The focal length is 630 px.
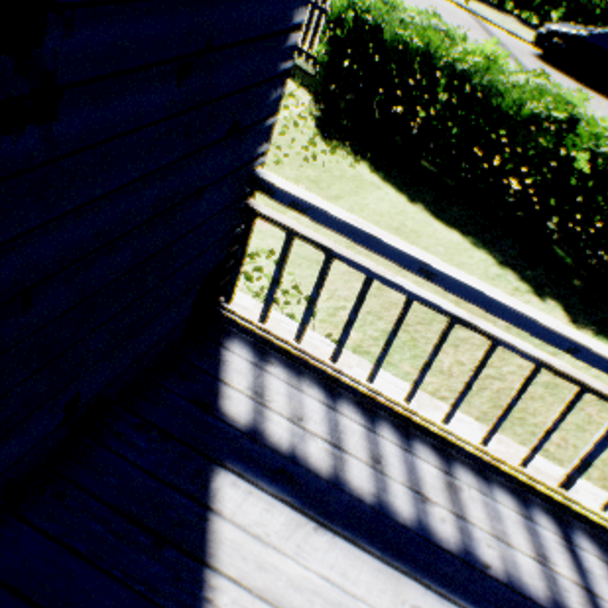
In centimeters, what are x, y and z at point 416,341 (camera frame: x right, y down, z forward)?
(113, 37, 616)

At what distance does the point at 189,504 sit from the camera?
3.08 m

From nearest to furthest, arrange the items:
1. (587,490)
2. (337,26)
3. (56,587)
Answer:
(56,587) → (587,490) → (337,26)

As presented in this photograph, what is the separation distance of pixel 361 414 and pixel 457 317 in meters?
0.90

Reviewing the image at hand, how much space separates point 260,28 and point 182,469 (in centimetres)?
212

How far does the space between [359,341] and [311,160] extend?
3600 millimetres

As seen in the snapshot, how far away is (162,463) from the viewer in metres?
3.21

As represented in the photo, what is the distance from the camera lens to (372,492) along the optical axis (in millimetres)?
3423

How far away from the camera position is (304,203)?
347 cm

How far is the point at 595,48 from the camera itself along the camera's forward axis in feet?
59.6

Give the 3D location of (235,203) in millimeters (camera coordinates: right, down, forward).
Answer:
(-369, -558, 3524)

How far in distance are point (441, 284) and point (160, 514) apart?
181cm

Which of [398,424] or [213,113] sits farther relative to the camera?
[398,424]

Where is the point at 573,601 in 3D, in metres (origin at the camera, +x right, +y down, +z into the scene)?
(1.43, 1.57, 3.23)

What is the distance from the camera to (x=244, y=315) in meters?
4.06

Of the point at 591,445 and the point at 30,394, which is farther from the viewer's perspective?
the point at 591,445

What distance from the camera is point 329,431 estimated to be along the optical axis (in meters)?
3.67

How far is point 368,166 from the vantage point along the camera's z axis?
905 cm

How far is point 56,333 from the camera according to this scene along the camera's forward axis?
8.29 feet

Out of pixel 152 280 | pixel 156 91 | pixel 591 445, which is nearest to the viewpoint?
pixel 156 91

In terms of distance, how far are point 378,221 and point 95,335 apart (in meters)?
5.48

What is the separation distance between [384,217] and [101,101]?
6.17 m

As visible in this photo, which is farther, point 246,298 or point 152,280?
point 246,298
